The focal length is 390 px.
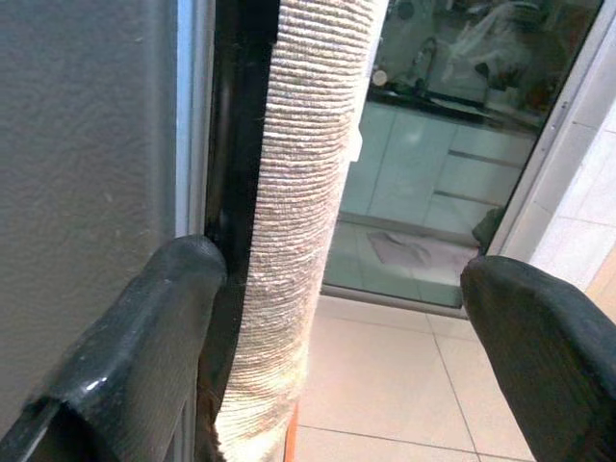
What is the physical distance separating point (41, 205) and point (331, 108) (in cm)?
7.3

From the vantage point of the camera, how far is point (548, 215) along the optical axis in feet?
3.481

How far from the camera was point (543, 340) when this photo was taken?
69 mm

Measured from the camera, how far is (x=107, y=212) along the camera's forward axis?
9.5 centimetres

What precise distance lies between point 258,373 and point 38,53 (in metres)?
0.101

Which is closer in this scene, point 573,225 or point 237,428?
point 237,428

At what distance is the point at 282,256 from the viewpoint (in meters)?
0.106

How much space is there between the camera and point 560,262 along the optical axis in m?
1.113

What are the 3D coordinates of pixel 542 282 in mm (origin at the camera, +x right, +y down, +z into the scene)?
(43, 9, 77)

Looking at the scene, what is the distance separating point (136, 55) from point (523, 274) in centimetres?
9.2

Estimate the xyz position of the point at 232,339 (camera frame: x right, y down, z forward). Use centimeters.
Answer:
(-2.4, 2.9, 11.1)

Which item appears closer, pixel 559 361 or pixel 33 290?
pixel 559 361

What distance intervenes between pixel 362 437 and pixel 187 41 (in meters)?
1.022

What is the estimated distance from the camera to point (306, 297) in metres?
0.123

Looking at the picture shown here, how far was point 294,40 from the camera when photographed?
0.081 metres

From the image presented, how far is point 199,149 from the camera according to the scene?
87 millimetres

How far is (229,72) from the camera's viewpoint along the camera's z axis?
0.082 m

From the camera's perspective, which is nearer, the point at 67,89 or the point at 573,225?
the point at 67,89

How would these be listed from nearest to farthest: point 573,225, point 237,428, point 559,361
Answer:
point 559,361 → point 237,428 → point 573,225

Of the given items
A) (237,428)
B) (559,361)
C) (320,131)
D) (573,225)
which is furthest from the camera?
(573,225)

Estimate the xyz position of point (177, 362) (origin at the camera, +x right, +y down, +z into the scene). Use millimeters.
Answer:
(-26, 24, 73)

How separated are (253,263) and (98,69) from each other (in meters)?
0.056
